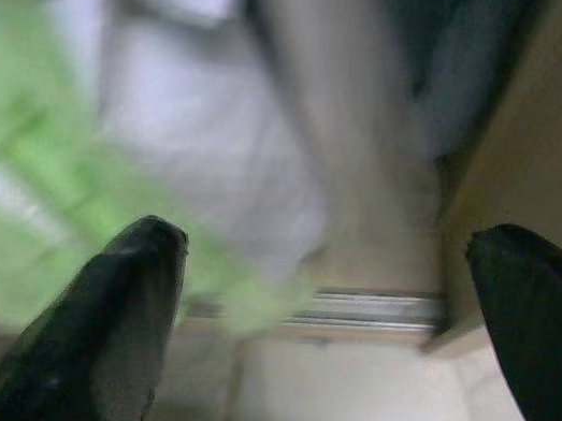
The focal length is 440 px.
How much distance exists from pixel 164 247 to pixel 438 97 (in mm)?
366

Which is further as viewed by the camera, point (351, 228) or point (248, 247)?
point (351, 228)

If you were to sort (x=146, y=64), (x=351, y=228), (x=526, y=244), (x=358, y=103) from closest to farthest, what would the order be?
(x=526, y=244) → (x=146, y=64) → (x=358, y=103) → (x=351, y=228)

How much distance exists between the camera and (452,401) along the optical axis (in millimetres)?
655

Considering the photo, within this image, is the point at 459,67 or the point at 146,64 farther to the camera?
the point at 459,67

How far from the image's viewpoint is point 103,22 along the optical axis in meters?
0.21

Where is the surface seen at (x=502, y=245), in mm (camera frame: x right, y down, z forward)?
(44, 7, 86)

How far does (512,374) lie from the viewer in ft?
0.27

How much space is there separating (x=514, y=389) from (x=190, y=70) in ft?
0.73

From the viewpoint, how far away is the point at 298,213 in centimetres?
37.5

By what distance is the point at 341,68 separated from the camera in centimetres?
32.6

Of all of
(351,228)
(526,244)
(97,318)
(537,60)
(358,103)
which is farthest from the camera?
(351,228)

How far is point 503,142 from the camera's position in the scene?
1.235 feet

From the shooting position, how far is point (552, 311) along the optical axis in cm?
6.9

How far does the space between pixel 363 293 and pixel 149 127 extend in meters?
0.45

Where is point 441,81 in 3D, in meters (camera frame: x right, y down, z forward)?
(0.139, -0.113, 0.380)

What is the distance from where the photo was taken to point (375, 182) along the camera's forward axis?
43.3cm

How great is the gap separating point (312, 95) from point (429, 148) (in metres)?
0.17

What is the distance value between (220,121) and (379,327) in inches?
17.56

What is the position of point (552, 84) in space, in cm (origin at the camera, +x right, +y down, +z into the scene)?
(18.0, -8.4, 28.6)

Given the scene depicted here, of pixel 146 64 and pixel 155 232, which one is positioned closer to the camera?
pixel 155 232

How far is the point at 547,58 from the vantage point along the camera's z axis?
295 mm

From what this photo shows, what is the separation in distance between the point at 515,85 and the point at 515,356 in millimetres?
323
